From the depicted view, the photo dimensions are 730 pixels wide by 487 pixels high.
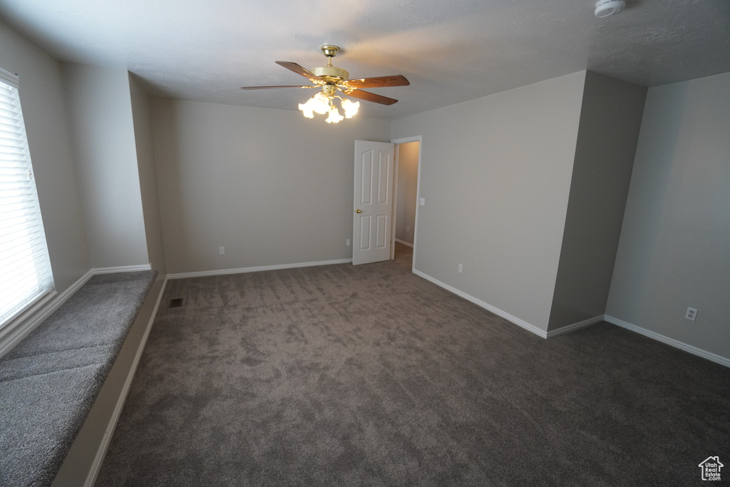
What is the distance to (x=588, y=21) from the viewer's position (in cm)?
173

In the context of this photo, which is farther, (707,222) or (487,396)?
(707,222)

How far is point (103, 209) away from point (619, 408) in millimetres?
4478

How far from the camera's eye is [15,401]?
4.70 ft

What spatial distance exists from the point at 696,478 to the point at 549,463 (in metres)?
0.75

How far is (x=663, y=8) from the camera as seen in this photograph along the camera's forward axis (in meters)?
1.55

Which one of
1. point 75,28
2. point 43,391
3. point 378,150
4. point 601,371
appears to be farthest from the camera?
point 378,150

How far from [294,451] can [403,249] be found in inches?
199

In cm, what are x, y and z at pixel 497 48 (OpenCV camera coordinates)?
(90, -134, 215)

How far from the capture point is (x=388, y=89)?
11.0 feet

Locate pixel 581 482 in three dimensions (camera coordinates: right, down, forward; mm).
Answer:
(1120, 1237, 1629)

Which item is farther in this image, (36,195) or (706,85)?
(706,85)

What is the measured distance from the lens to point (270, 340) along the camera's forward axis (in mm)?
2932

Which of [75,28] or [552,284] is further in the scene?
[552,284]

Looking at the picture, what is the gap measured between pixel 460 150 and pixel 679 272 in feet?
8.02

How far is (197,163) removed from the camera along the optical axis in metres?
4.29

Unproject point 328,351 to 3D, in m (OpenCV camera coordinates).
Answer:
(-0.32, 0.95, 2.76)

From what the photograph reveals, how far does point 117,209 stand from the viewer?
9.77 feet

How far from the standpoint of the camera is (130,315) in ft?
7.38

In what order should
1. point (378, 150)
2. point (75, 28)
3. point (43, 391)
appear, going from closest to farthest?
point (43, 391), point (75, 28), point (378, 150)

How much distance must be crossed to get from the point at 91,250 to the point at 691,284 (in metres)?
5.50

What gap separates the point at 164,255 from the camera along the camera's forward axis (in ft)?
14.0

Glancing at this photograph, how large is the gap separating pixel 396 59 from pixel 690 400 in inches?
129
